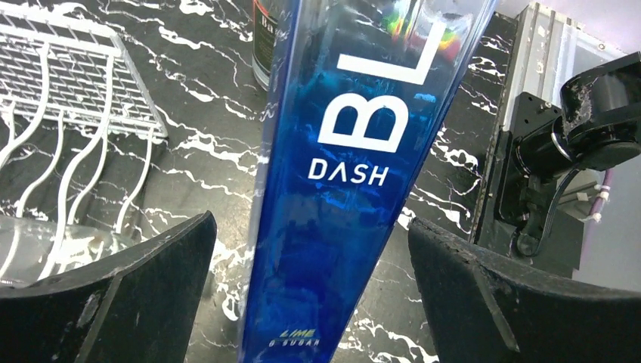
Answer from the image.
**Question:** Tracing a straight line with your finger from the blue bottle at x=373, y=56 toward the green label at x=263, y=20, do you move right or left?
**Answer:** left

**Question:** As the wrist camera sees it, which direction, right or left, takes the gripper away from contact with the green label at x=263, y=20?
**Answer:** right

